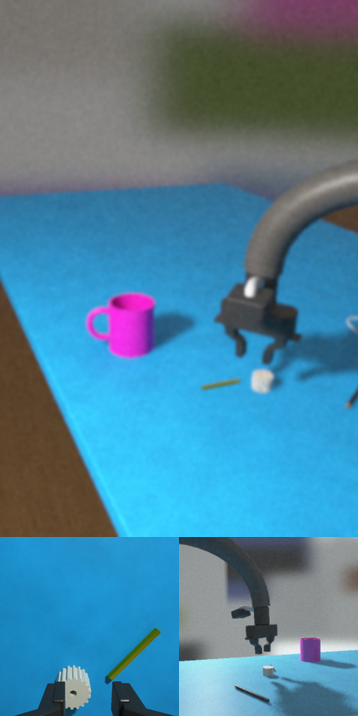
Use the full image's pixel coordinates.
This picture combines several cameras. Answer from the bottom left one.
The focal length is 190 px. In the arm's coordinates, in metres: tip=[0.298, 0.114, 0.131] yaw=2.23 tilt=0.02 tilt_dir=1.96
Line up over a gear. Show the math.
Gear: pixel (76, 684)
Where the gripper would land: (82, 656)
Offset right in the image ≈ -0.006 m
Offset up in the image ≈ -0.016 m
Image right, in the arm's axes = (cos(yaw), sin(yaw)) = (cos(2.23), sin(2.23)) = (-0.612, 0.790)
Image up, in the arm's axes = (-sin(yaw), cos(yaw)) = (-0.790, -0.612)
Move = offset right × image right + offset up × image up = -0.006 × (-0.612, 0.790) + (-0.016) × (-0.790, -0.612) = (0.016, 0.005) m
Target = tip + move = (0.298, 0.114) + (0.016, 0.005) = (0.314, 0.119) m
Length of the move = √(0.016² + 0.005²) = 0.017 m
Lined up before the move (within 0.02 m)? 0.017 < 0.02, so yes
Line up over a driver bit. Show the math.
Driver bit: pixel (134, 653)
Where the gripper would land: (82, 656)
Offset right in the image ≈ 0.047 m
Offset up in the image ≈ 0.005 m
Image right, in the arm's axes = (cos(yaw), sin(yaw)) = (cos(2.23), sin(2.23)) = (-0.612, 0.790)
Image up, in the arm's axes = (-sin(yaw), cos(yaw)) = (-0.790, -0.612)
Move = offset right × image right + offset up × image up = 0.047 × (-0.612, 0.790) + 0.005 × (-0.790, -0.612) = (-0.033, 0.034) m
Target = tip + move = (0.298, 0.114) + (-0.033, 0.034) = (0.265, 0.148) m
Length of the move = √((-0.033)² + 0.034²) = 0.047 m
Lined up before the move (within 0.02 m)? 0.047 ≥ 0.02, so no
